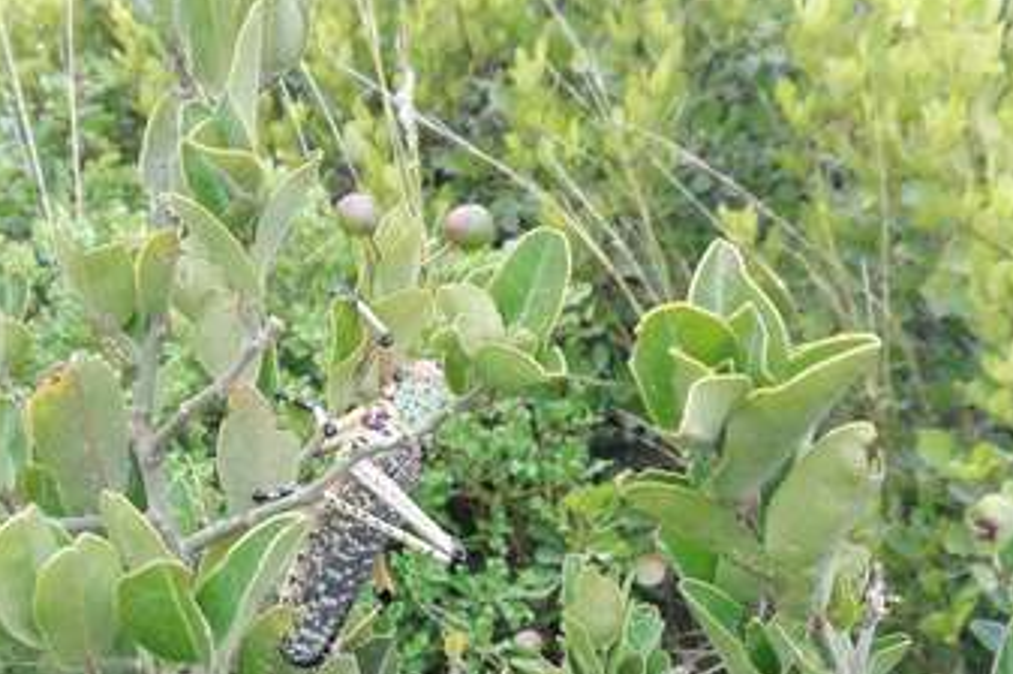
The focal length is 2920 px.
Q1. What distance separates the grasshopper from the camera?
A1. The z-distance from the camera to the grasshopper is 63.0 cm.

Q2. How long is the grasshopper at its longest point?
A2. The longest side of the grasshopper is approximately 7.1 cm.

